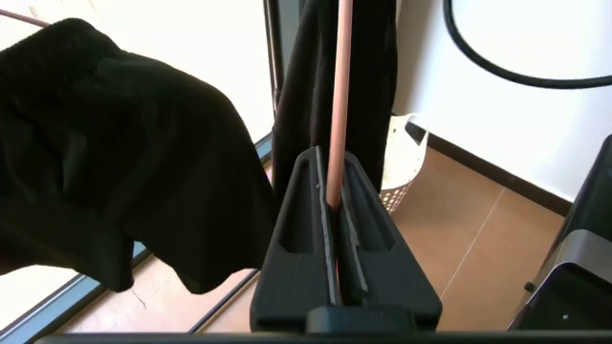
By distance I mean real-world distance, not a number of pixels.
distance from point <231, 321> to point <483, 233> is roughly 103.9 cm
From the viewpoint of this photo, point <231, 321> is 107.8 cm away.
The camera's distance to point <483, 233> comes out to 125.8 cm.
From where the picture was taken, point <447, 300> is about 110.3 cm away.
